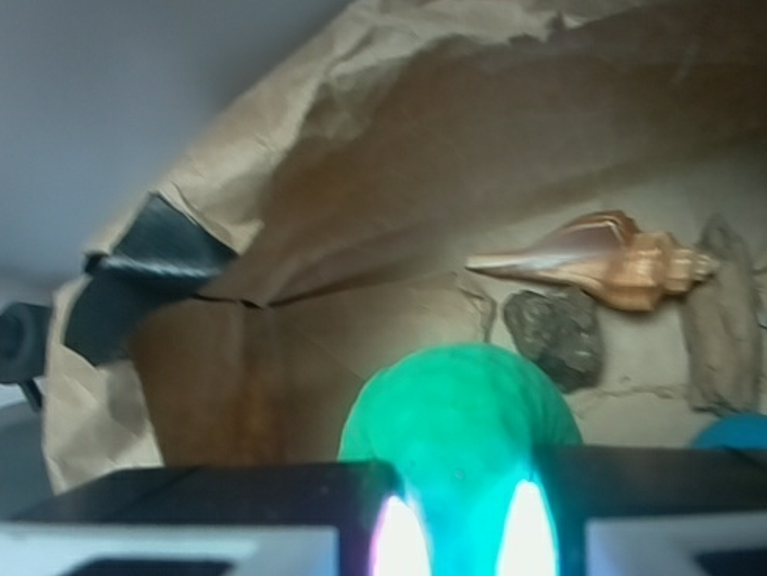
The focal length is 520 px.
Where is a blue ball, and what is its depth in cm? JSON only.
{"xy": [750, 429], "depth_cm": 14.1}
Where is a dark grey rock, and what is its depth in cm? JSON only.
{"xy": [554, 332], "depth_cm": 16.6}
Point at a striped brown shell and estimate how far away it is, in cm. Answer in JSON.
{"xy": [590, 259], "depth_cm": 16.9}
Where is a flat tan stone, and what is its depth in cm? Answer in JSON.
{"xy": [723, 332], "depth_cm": 15.8}
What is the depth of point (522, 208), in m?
0.19
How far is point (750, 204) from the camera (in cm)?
16.8
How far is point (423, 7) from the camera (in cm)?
11.0
